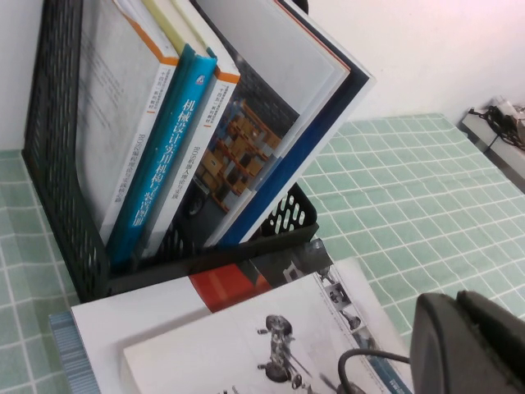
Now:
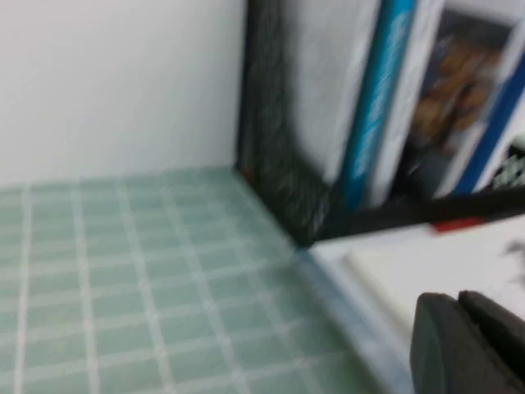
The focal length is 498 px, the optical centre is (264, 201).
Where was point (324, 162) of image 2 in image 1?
[106, 207]
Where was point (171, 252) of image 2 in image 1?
out of view
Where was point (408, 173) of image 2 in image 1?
[191, 213]
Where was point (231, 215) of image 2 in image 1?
[9, 223]
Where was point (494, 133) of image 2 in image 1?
[264, 199]
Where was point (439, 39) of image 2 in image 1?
[232, 101]
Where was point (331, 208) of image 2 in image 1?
[104, 261]
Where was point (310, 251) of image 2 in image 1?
[73, 311]
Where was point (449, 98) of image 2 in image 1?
[232, 161]
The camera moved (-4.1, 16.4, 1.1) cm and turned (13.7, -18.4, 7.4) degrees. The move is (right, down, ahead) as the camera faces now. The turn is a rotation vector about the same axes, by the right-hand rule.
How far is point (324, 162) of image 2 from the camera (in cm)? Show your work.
In image 1: (106, 207)
Lens distortion: small
Corrected for the turn = (106, 207) rotated by (-13.7, 18.4, -7.4) degrees = (279, 336)
Disparity in y = 336 - 162 = 174 px
Pixels from centre = 336 - 201 = 135 px
Depth = (focal length * move down - pixels from centre * move ahead) / disparity = (498 * 16.4 - 135 * 1.1) / 174 = (8167.2 - 148.5) / 174 = 8018.7 / 174 = 46.1 cm
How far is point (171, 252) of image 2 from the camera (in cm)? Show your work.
In image 1: out of view, so can't triangulate
Depth by eye: about 48.7 cm
